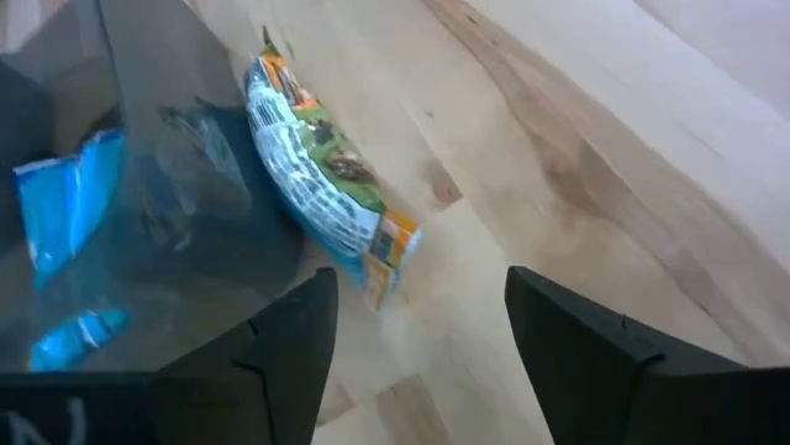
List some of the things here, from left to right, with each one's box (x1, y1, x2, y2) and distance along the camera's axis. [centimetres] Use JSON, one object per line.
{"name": "blue plastic packet", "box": [14, 131, 125, 288], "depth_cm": 19.3}
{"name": "blue plastic packet", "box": [30, 310, 130, 372], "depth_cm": 15.2}
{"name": "snack bar wrapper", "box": [246, 36, 421, 310], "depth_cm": 13.7}

